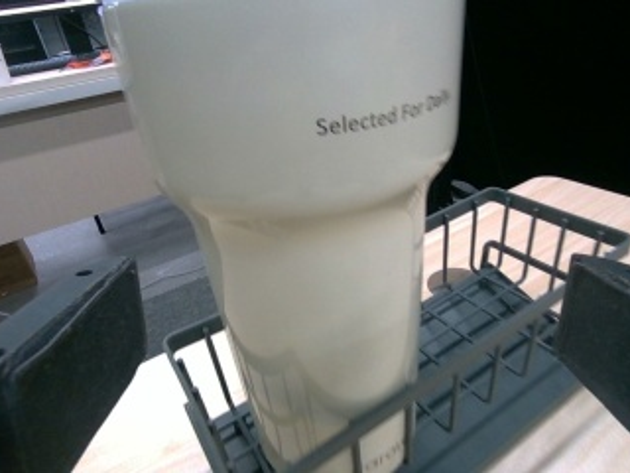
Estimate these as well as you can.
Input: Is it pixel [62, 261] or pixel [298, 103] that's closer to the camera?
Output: Pixel [298, 103].
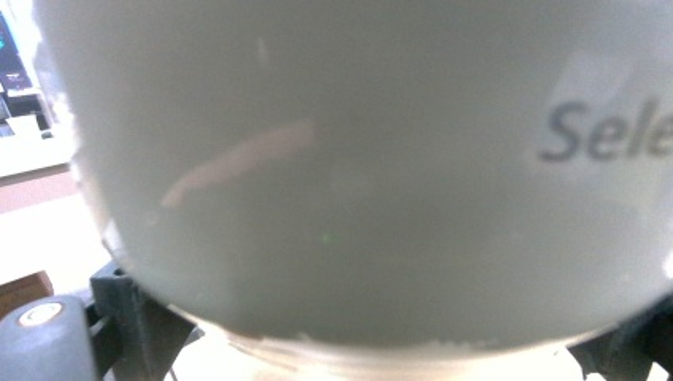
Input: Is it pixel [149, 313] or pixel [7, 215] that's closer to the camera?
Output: Pixel [149, 313].
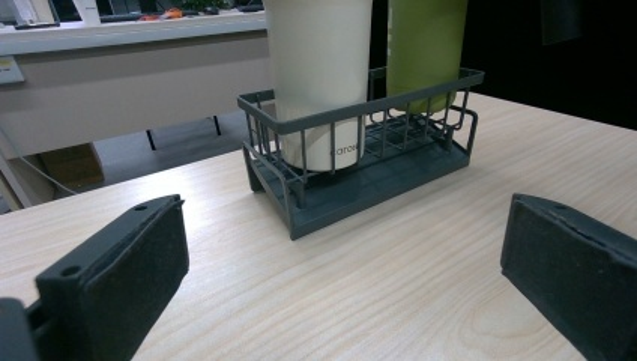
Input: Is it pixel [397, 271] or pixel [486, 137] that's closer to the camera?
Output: Pixel [397, 271].
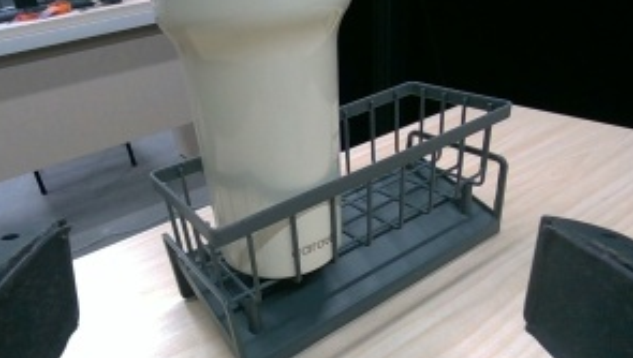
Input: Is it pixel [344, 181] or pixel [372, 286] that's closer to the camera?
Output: Pixel [344, 181].
